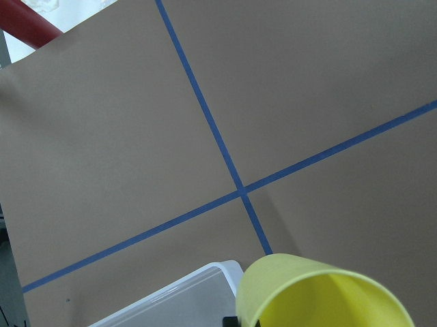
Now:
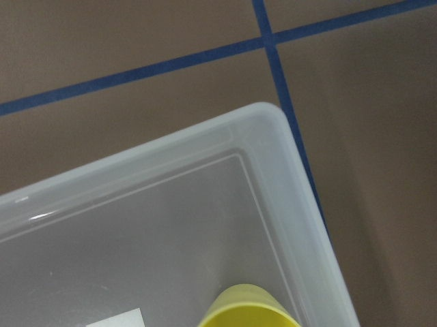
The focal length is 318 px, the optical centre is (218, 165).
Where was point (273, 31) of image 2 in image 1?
[244, 185]
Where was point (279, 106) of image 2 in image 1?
[254, 232]
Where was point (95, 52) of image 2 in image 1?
[147, 215]
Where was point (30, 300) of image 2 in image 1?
out of view
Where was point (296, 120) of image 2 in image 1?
[266, 240]
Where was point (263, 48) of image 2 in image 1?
[240, 197]
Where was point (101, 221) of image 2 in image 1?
[161, 315]
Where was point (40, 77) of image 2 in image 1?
[122, 233]
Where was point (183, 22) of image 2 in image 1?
[191, 190]
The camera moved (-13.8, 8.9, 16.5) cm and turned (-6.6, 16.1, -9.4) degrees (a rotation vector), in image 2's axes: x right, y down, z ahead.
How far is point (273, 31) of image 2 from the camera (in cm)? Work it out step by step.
Same point in image 1: (244, 185)
Lens distortion: small
With the camera's turn undone = (244, 185) rotated by (6.6, -16.1, 9.4) degrees = (153, 145)
Shift in x = 153 − 273 = -120 px
Pixels from centre = 153 − 218 = -65 px
Depth = (focal length × move right − pixels from centre × move ahead) / shift = (318 × (-13.8) − (-65) × 16.5) / (-120) = (-4388.4 − (-1072.5)) / (-120) = -3315.9 / (-120) = 27.6 cm
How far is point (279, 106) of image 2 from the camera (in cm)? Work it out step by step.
Same point in image 1: (254, 232)
Lens distortion: small
With the camera's turn undone = (254, 232) rotated by (6.6, -16.1, 9.4) degrees = (156, 193)
Shift in x = 156 − 279 = -123 px
Pixels from centre = 156 − 218 = -62 px
Depth = (focal length × move right − pixels from centre × move ahead) / shift = (318 × (-13.8) − (-62) × 16.5) / (-123) = (-4388.4 − (-1023)) / (-123) = -3365.4 / (-123) = 27.4 cm
